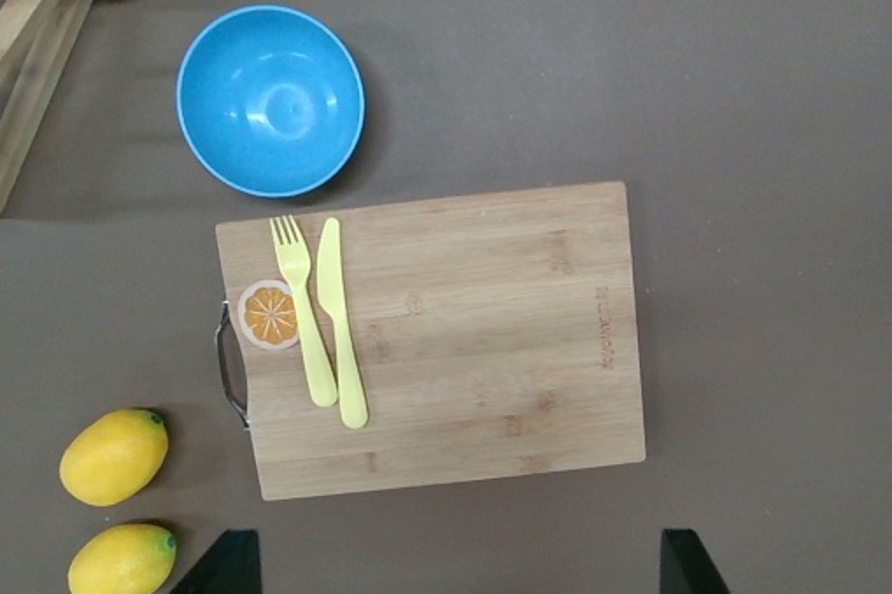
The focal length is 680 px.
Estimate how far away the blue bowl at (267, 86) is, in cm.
48.4
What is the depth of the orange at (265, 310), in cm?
55.4
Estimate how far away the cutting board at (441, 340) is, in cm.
55.7
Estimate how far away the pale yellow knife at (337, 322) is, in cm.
55.9
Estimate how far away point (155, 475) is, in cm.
58.1
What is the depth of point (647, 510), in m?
0.60
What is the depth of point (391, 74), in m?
0.54
